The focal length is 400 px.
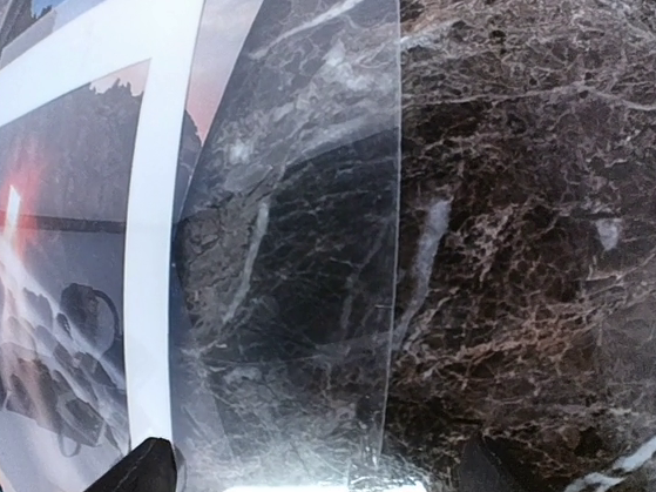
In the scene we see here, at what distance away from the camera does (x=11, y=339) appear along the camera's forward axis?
19.1 centimetres

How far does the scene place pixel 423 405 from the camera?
0.101 meters

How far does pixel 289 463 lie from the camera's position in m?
0.116

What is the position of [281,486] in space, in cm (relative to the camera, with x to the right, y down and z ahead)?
(-1.5, 8.0, 11.7)

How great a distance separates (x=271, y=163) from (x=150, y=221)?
5.4cm

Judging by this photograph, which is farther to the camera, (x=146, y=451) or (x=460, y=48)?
(x=460, y=48)

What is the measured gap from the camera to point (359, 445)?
0.352 ft

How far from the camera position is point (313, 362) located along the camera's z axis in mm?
114

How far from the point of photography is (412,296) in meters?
0.103

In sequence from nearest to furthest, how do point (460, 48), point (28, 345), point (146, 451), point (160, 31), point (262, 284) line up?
point (146, 451)
point (460, 48)
point (262, 284)
point (160, 31)
point (28, 345)

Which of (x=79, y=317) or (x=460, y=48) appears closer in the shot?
(x=460, y=48)

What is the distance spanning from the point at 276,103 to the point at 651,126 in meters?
0.111

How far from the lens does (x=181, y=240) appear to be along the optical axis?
0.135m

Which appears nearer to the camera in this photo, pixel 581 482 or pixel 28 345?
pixel 581 482

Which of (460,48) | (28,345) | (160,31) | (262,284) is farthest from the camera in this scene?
(28,345)

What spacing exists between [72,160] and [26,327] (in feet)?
0.332

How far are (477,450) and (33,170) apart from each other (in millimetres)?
242

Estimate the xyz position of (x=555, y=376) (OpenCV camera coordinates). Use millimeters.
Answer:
(58, 33, 88)

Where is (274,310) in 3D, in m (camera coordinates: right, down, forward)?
(-0.016, 0.019, 0.120)

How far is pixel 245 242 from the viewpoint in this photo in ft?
0.407

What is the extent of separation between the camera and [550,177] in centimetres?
9.0

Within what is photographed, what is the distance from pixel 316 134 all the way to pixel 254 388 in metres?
0.081
